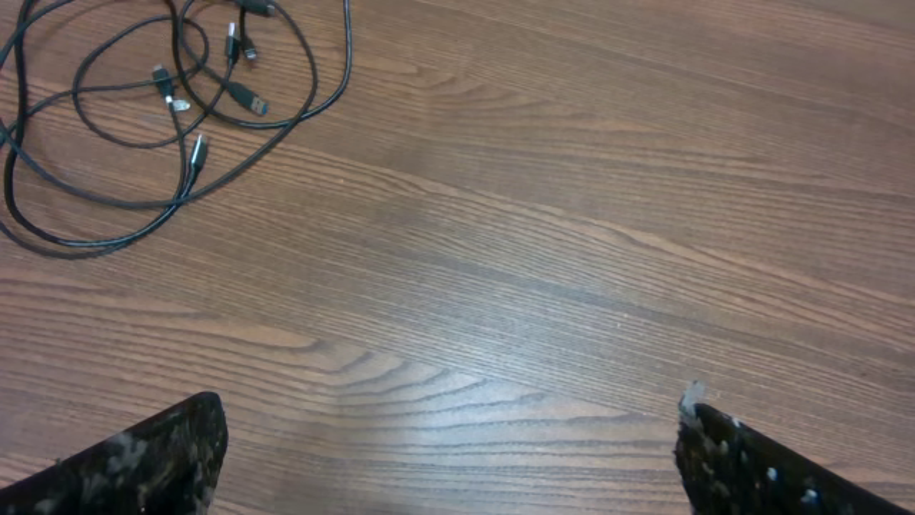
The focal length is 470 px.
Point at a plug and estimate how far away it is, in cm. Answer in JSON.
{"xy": [246, 97], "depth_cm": 41.9}
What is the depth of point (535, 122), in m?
0.46
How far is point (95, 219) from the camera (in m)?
0.37
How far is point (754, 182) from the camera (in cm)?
46.7
